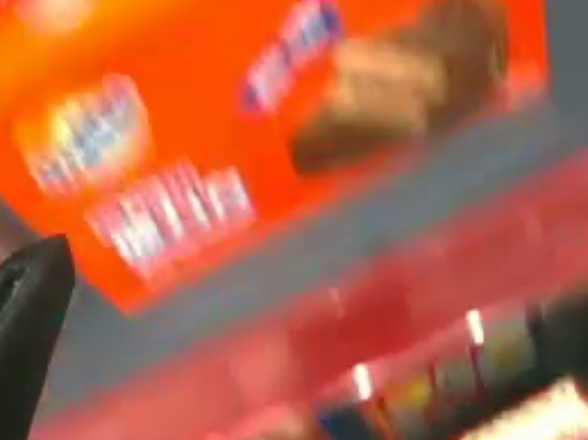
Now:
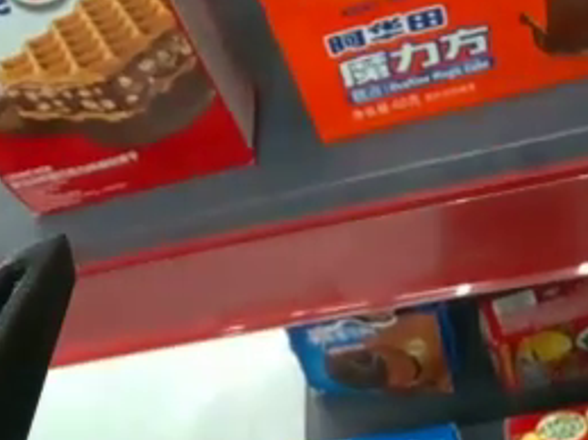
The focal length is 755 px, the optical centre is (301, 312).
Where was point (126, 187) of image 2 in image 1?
out of view
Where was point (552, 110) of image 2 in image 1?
[322, 226]
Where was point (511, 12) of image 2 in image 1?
[255, 155]
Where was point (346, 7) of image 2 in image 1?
[98, 190]
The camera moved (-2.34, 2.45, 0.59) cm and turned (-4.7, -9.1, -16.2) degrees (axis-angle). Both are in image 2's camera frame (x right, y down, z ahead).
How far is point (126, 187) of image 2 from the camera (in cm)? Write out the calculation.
Match in image 1: out of view, so can't triangulate
Estimated depth ≈ 28.7 cm
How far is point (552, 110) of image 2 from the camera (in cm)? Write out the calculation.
Match in image 1: (322, 226)
Lens distortion: small
With the camera's turn undone = (322, 226) rotated by (4.7, 9.1, 16.2) degrees = (476, 188)
Parallax in y = 188 - 110 = 78 px
Pixels from centre = 188 - 312 = -124 px
Depth = (focal length * move down - pixels from centre * move ahead) / parallax = (755 * 2.45 - (-124) * 0.59) / 78 = (1849.75 - (-73.16)) / 78 = 1922.91 / 78 = 24.7 cm
